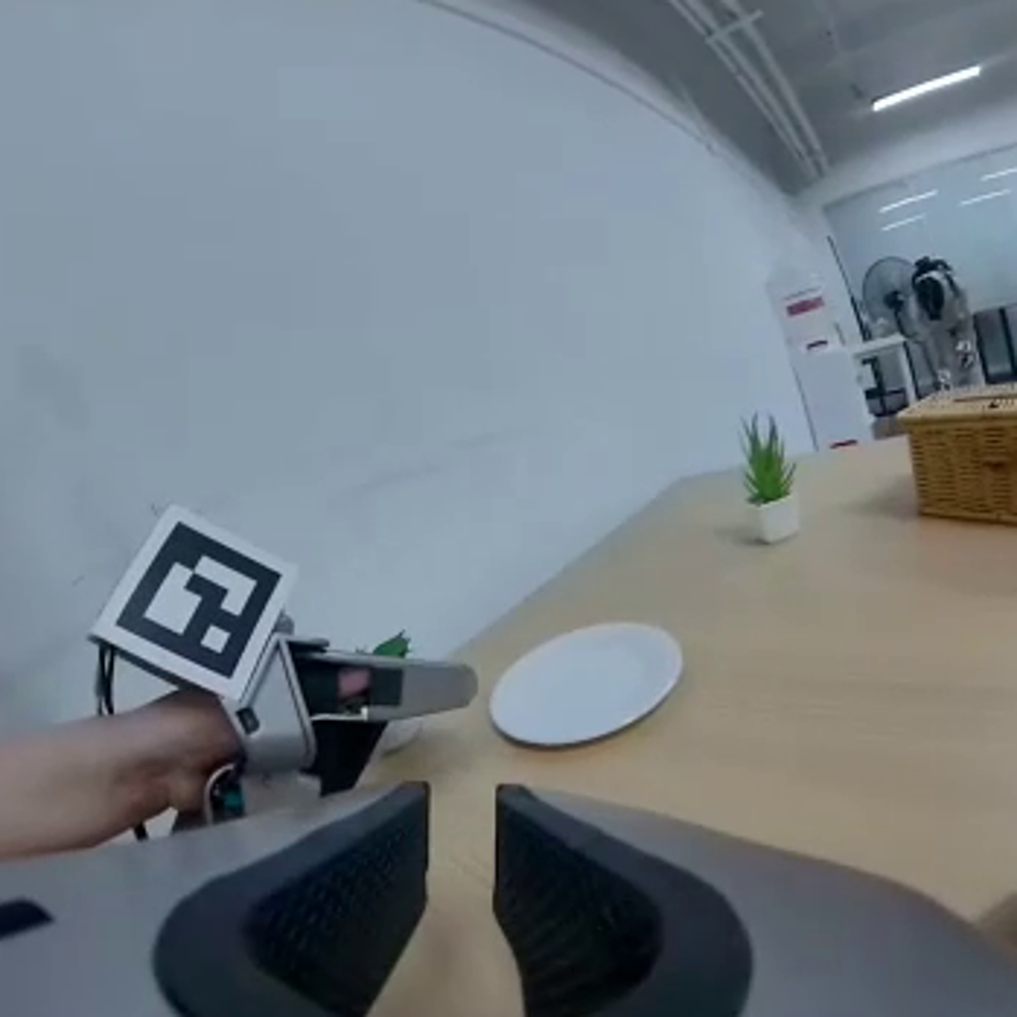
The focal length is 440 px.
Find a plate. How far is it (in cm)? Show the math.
Pixel: (581, 686)
Endpoints: (491, 716), (679, 653)
Apparent span = √((679 - 491)² + (716 - 653)²) = 198 px
True span ≈ 15.1 cm
Distance = focal length · true span / apparent span = 440 · 15.1 / 198 = 33.6 cm
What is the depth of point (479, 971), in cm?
15.0
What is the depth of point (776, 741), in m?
0.20
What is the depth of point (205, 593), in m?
0.16
